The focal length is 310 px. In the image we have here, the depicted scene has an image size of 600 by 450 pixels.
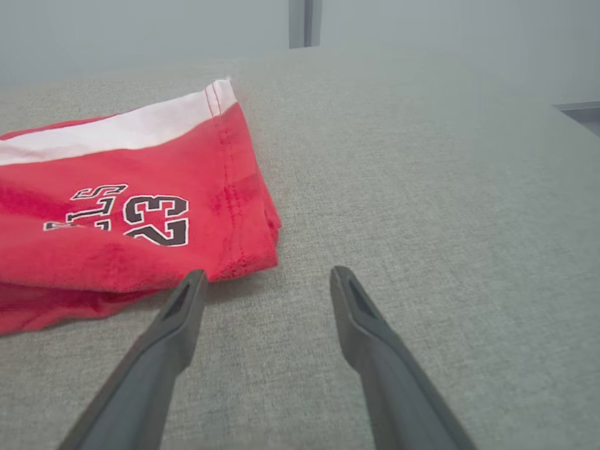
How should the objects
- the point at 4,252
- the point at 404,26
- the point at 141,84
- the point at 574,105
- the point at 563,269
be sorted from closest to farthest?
1. the point at 4,252
2. the point at 563,269
3. the point at 141,84
4. the point at 404,26
5. the point at 574,105

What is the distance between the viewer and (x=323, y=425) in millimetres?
101

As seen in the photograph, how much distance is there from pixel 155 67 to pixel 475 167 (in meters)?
0.303

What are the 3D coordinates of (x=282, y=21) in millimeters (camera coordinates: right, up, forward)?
(-35, 385, 613)

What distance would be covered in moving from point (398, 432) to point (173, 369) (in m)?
0.052

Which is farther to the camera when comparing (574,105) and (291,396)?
(574,105)

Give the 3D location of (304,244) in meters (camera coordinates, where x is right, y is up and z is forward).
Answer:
(0.001, -0.009, 0.148)

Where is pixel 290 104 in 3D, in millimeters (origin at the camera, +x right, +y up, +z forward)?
(-8, 90, 240)

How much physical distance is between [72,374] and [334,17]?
0.717 metres

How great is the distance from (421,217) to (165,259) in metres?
0.124

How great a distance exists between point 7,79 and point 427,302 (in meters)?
0.798

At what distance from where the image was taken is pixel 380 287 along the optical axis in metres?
0.136

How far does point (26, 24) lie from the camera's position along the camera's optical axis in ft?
1.625

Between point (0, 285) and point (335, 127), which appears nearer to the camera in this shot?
point (0, 285)

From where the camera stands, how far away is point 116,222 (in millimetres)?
133

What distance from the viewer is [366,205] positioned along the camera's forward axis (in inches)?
6.59

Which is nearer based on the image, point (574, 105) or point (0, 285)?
point (0, 285)

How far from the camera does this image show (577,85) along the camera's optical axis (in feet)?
2.904

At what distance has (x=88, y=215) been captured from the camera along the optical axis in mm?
135

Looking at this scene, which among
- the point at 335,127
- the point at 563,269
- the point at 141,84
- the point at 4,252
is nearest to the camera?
the point at 4,252

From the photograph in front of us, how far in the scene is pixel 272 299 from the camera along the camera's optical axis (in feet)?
0.420

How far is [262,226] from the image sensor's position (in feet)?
0.423

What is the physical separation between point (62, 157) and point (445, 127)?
0.243m
